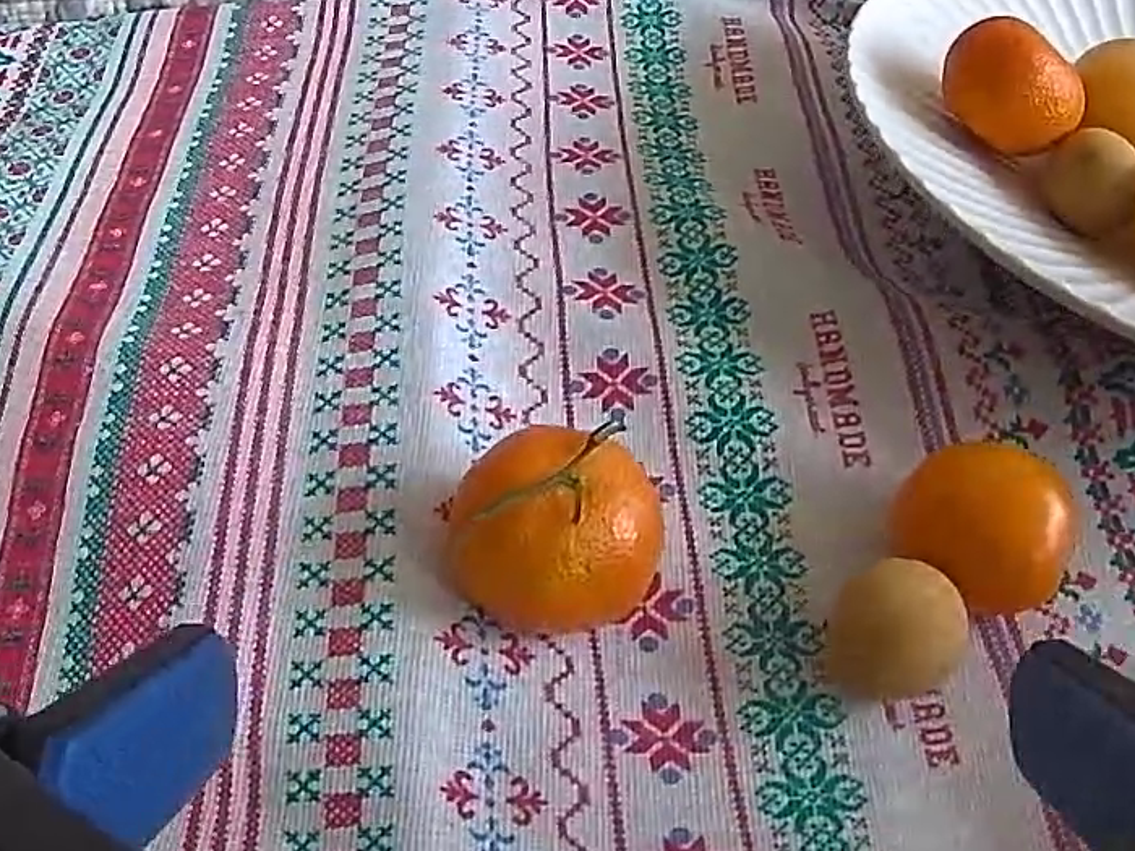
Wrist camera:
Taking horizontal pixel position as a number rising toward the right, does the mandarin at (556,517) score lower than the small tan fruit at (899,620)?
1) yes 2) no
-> 1
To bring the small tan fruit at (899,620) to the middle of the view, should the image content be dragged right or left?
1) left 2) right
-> 1
